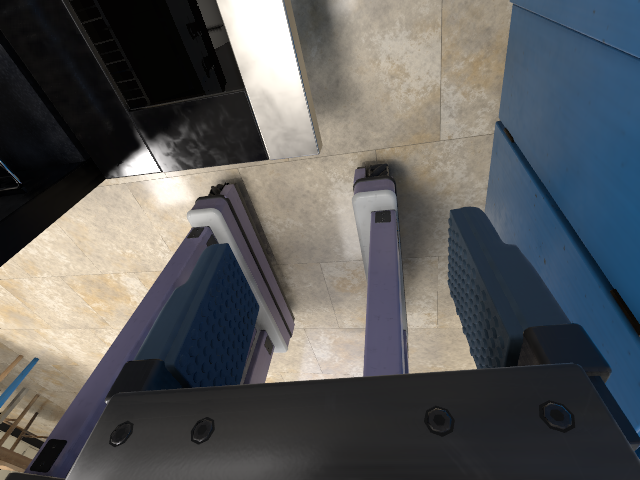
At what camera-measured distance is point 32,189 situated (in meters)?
0.682

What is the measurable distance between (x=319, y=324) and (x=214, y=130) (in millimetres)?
1073

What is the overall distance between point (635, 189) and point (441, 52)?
21.87 inches

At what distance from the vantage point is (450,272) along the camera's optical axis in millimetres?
126

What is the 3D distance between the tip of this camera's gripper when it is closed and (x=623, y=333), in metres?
0.407

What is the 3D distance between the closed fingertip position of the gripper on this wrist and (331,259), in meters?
1.101

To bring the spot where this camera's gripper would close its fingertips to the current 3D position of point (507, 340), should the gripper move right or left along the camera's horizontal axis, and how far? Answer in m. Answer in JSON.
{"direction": "right", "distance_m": 0.033}

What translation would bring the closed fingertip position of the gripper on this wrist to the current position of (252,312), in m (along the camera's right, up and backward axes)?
(-0.037, -0.021, -0.008)

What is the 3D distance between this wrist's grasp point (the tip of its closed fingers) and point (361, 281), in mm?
1174

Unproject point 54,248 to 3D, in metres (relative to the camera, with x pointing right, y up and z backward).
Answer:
(-1.146, -0.037, -1.428)

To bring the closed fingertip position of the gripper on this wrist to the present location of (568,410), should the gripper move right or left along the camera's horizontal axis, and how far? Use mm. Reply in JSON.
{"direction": "right", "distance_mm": 31}

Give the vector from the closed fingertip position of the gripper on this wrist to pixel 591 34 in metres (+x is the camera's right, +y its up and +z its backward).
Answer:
(0.304, 0.246, -0.250)

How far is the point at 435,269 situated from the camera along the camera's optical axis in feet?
3.894

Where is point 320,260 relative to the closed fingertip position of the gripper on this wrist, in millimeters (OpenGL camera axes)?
(-7, -67, -1111)

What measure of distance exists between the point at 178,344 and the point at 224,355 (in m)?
0.023

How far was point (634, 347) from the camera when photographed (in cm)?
34.5

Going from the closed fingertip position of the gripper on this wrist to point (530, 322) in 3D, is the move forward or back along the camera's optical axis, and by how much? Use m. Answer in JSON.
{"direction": "back", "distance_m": 0.059}

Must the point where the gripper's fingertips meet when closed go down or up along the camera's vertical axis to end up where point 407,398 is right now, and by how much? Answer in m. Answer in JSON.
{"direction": "down", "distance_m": 0.019}

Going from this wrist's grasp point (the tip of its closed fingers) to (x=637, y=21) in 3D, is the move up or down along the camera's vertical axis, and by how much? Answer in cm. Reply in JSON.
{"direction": "up", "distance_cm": 21.4}

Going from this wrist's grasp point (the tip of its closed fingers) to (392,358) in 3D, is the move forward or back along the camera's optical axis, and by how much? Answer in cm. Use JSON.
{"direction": "forward", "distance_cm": 38.2}
